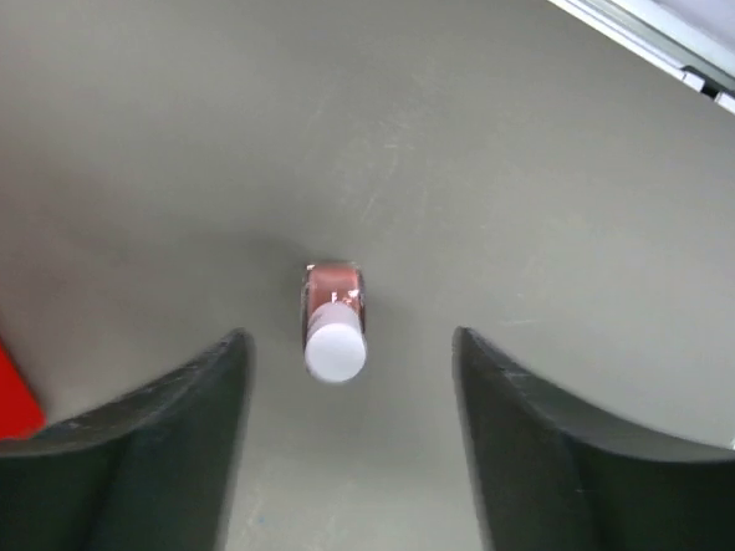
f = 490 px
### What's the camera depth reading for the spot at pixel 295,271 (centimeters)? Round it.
19 cm

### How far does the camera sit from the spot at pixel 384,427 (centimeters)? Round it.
20 cm

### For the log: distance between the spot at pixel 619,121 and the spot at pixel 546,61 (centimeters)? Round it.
4 cm

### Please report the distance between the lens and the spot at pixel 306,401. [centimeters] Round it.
19 cm

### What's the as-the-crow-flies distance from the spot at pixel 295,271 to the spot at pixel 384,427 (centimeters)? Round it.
7 cm

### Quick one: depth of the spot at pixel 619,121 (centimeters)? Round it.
19 cm

